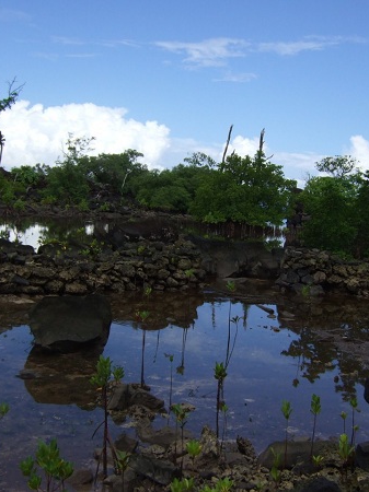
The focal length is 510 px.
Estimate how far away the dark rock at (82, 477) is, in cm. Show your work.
Edges: (66, 482), (94, 474)
Actual span ~ 34.9 cm
Span in the image = sqrt((94 - 66)**2 + (482 - 474)**2) = 29 px
Depth = focal length * actual span / span in the image = 510 * 34.9 / 29 = 613.8 cm
